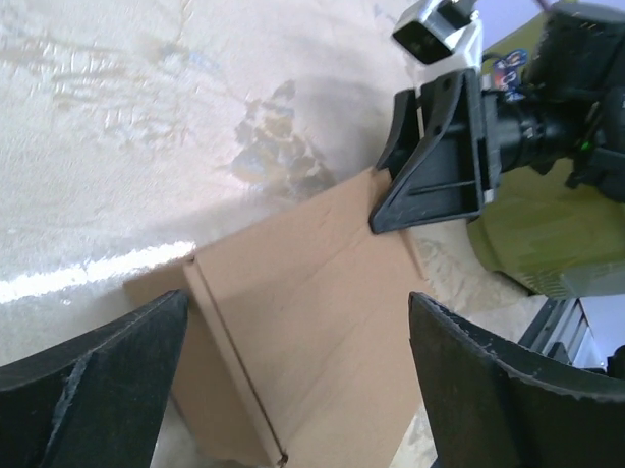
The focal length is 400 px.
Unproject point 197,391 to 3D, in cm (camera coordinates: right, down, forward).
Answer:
(-5.1, 7.1, 17.8)

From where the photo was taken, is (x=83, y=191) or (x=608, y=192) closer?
(x=83, y=191)

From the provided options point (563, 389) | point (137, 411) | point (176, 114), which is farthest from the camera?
point (176, 114)

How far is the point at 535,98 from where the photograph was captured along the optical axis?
30.6cm

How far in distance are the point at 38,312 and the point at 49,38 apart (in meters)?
0.139

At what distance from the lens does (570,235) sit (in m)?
0.412

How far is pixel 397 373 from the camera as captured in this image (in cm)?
24.3

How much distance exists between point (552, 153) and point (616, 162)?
0.043 metres

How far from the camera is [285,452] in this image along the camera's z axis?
167mm

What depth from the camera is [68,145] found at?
0.195m

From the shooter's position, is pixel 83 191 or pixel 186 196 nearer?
pixel 83 191

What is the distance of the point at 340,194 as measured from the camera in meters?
0.249

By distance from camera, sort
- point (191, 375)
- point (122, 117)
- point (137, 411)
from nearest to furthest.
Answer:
point (137, 411) → point (191, 375) → point (122, 117)

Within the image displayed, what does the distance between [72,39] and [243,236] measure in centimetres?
14.6

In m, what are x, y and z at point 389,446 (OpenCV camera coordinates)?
(0.043, 0.119, 0.219)

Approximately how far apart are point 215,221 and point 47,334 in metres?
0.104

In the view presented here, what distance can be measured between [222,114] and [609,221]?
375 mm

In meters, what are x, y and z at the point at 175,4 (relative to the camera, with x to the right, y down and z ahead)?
(-0.092, -0.155, 0.266)

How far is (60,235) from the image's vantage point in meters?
0.182

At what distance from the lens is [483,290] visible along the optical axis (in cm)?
47.6

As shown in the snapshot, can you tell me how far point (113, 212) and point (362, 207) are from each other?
0.490ft

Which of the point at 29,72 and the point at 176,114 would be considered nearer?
the point at 29,72

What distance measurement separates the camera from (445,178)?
0.279m
